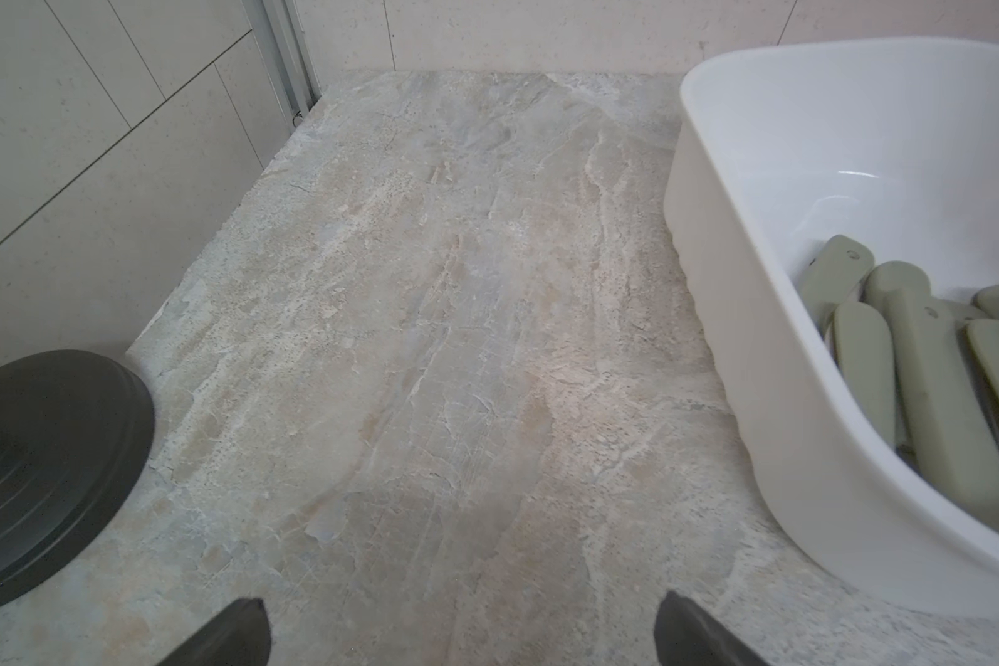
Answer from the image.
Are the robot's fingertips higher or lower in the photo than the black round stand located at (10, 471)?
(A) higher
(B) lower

B

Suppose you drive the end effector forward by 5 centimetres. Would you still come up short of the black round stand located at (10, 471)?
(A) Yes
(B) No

A

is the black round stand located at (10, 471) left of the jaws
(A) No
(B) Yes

B

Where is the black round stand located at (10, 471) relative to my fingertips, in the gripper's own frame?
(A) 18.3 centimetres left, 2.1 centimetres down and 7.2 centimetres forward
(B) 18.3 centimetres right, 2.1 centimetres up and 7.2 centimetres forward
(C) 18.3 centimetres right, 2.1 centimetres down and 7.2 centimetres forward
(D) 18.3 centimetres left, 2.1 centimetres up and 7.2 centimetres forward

A

